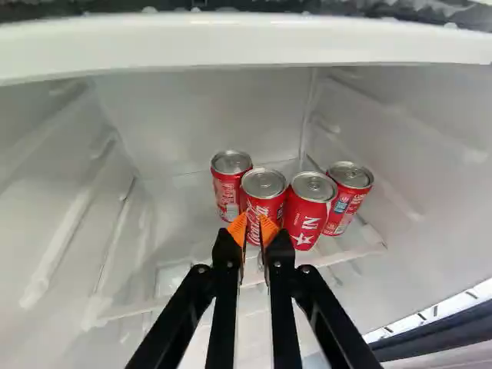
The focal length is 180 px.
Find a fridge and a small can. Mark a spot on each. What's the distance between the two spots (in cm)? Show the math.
Fridge: at (120, 104), depth ≈ 29.9 cm
Small can: at (354, 180), depth ≈ 22.5 cm
Difference across the image ≈ 36.8 cm
Depth difference = 29.9 - 22.5 = 7.4 cm
Total distance = √(difference across the image² + depth difference²) = √(36.8² + 7.4²) = 37.5 cm
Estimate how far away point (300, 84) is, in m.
0.35
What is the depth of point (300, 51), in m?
0.08
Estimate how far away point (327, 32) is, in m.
0.08
